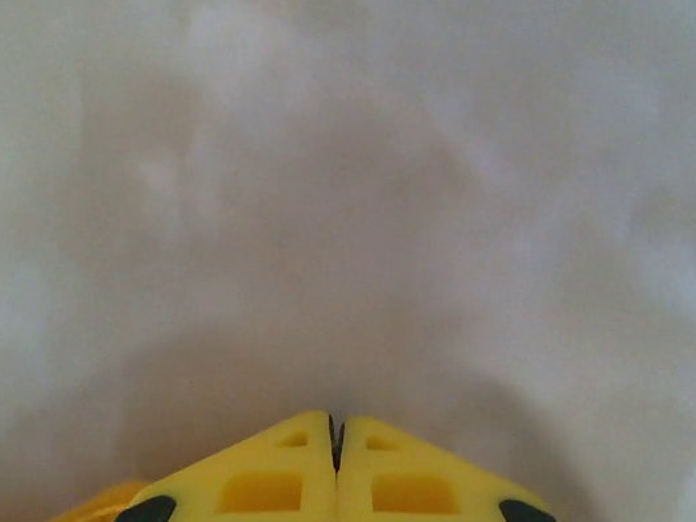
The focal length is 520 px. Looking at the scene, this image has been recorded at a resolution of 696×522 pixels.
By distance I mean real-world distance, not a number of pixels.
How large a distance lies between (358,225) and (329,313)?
17 mm

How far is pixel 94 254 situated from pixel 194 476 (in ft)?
0.15

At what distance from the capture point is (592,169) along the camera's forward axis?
9.5 cm

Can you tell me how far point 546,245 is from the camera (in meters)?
0.10

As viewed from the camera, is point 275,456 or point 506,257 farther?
point 506,257

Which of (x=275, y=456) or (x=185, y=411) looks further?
(x=185, y=411)

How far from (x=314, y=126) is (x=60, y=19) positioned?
46mm

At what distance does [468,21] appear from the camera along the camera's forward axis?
0.09 metres

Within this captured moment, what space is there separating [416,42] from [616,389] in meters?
0.08

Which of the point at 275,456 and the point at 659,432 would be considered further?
the point at 659,432

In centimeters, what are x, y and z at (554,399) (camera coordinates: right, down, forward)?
(4.0, 2.7, 10.2)

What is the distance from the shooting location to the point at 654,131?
0.309 ft

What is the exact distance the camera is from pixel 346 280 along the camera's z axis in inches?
3.73

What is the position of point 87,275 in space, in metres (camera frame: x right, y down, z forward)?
(-0.046, 0.003, 0.091)

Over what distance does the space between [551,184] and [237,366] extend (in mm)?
66

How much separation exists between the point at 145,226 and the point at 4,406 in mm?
44

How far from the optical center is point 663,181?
9.6 centimetres

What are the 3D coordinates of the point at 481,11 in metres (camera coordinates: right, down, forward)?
(0.023, -0.043, 0.088)

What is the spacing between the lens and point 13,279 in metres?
0.09

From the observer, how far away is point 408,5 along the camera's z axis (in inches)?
3.44

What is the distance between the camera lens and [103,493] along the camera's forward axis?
0.321 feet
